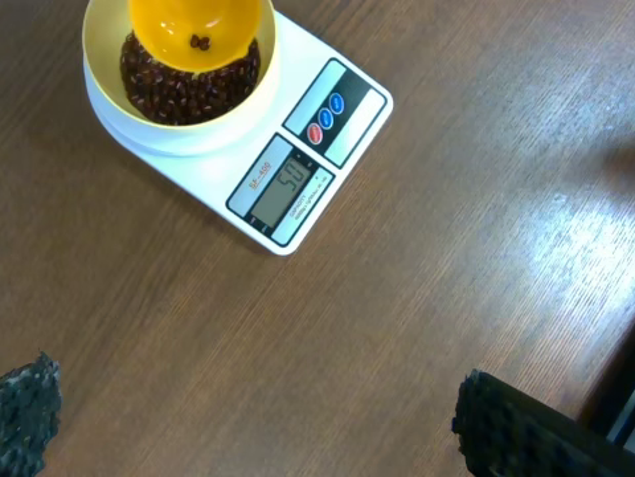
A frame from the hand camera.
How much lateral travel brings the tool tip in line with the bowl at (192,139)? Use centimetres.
left: 4.9

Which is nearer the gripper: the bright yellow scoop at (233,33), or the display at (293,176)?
bright yellow scoop

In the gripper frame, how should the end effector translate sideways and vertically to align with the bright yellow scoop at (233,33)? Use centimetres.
left: 1.6, up: 7.0

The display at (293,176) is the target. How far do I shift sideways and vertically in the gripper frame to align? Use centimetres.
right: 2.1, down: 2.7

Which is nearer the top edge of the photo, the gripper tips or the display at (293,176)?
the display at (293,176)

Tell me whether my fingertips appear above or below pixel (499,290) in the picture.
below

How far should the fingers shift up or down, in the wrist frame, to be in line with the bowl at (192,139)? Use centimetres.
up: 0.5

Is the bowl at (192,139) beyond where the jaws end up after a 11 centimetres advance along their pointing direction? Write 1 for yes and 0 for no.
1

